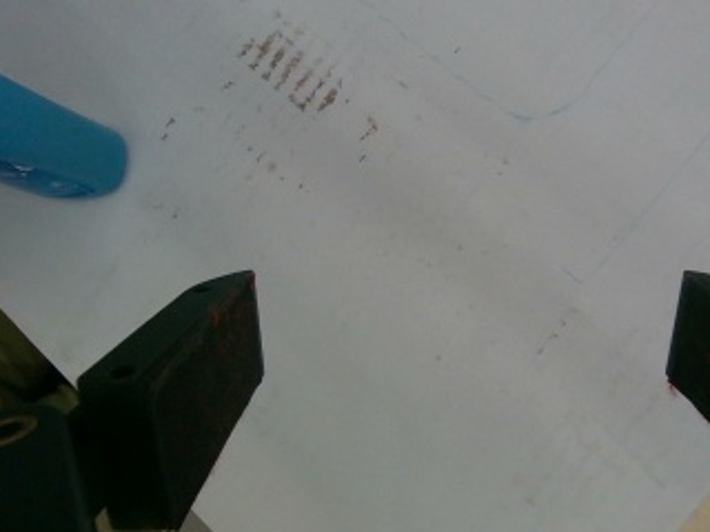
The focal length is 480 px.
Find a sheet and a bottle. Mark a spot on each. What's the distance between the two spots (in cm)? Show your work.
Sheet: pixel (460, 275), depth ≈ 30.0 cm
Bottle: pixel (27, 138), depth ≈ 26.6 cm
Gap across the image ≈ 25.5 cm
Depth gap = 30.0 − 26.6 = 3.4 cm
Total distance = √(gap across the image² + depth gap²) = √(25.5² + 3.4²) = 25.7 cm
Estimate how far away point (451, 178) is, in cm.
30.7
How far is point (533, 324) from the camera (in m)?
0.293
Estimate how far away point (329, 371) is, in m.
0.303
